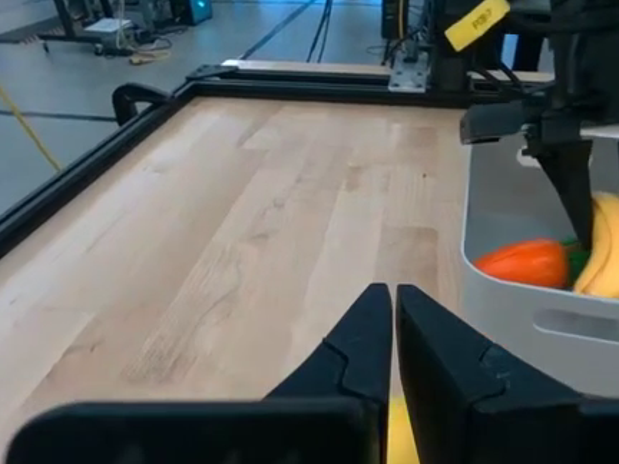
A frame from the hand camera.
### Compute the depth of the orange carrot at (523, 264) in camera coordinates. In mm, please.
295 millimetres.

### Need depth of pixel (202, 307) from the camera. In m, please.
0.334 metres.

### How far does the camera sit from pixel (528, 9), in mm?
817 millimetres.

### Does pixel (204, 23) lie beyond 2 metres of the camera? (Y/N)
Y.

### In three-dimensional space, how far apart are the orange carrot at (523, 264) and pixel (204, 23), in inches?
182.1 inches.

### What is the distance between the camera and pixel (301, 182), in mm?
466 millimetres.

